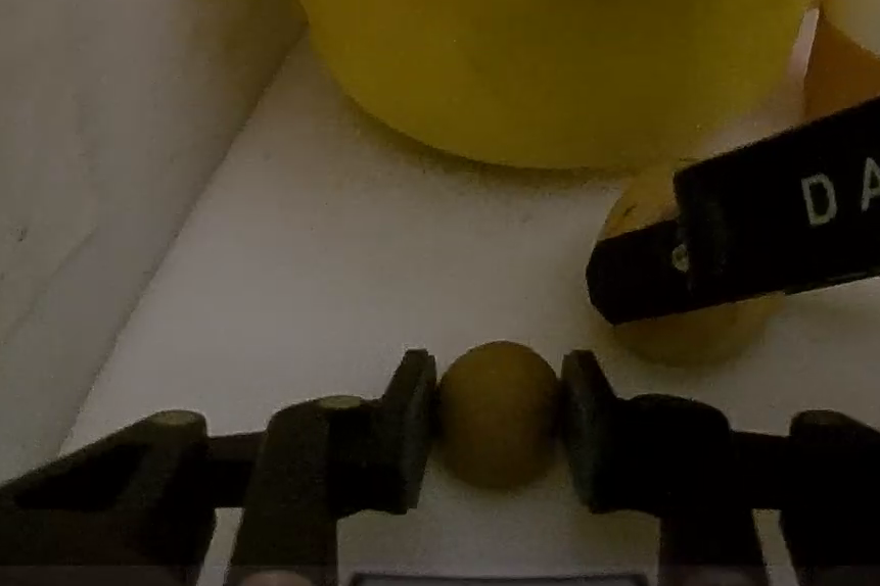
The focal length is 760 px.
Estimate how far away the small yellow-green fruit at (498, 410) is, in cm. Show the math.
Physical span ≈ 3.0 cm
Endpoints: (498, 342), (498, 489)
Span in pixels = 489 - 342 = 147 px
Distance = focal length * physical span / span in pixels = 760 * 3.0 / 147 = 15.5 cm
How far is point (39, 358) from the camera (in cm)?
14.3
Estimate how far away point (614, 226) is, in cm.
17.9
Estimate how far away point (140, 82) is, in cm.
18.7
